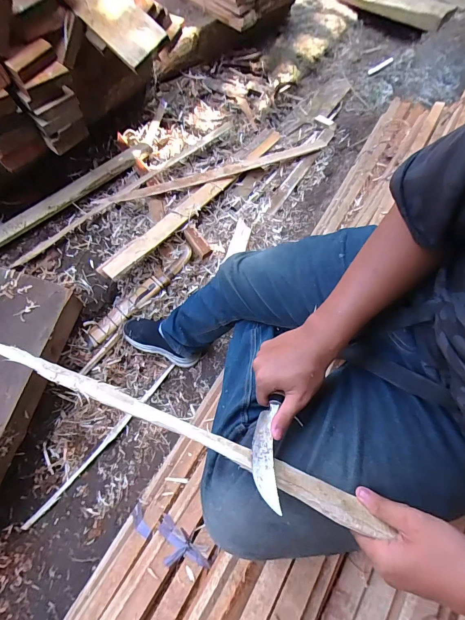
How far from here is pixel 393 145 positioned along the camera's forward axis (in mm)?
1098

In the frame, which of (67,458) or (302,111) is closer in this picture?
(67,458)

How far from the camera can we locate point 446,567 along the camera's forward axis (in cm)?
26.8

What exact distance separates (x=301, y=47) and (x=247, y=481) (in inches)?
73.35

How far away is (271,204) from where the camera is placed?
130.2cm

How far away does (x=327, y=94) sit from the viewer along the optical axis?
1547mm

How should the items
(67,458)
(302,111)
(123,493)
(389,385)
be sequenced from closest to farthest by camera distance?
(389,385) → (123,493) → (67,458) → (302,111)

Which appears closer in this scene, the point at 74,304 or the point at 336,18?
the point at 74,304

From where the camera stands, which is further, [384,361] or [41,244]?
[41,244]

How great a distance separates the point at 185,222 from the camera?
3.648 ft

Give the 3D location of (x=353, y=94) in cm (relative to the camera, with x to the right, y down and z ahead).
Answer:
(57.6, -102.1, 154.8)

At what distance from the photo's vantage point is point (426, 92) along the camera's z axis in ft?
4.43

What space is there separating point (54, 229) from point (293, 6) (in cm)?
148.5

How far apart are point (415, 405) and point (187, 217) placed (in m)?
0.93

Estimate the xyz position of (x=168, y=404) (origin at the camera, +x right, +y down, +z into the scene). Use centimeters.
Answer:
(-18.8, 27.7, 96.0)

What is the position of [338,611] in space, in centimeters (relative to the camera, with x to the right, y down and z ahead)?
(14.4, 40.8, 44.2)

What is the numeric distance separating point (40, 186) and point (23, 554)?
111.3 cm

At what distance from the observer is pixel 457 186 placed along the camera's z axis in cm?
25.6

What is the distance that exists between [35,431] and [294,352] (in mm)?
955

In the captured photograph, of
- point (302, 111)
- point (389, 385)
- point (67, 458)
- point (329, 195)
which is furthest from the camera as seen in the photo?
point (302, 111)

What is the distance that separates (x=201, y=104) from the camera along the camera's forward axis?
138.0cm

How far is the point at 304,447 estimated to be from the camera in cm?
37.2

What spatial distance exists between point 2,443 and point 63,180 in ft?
2.94
